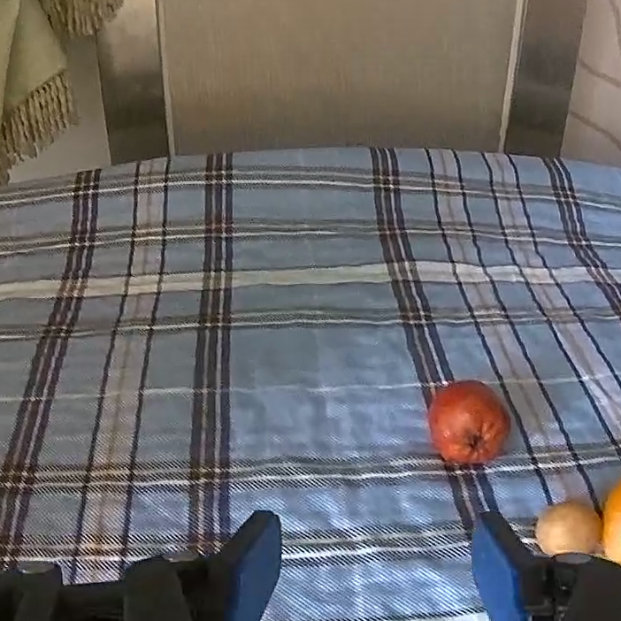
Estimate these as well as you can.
The red fruit at <470, 422> — how wide is it in reality (meters)? -> 0.033
Distance of the red fruit at <470, 422> relative to the blue plaid bedspread at <116, 363> (meters)? -> 0.173
Estimate the camera's range to the small tan fruit at <568, 526>. Answer in meters. -> 0.233
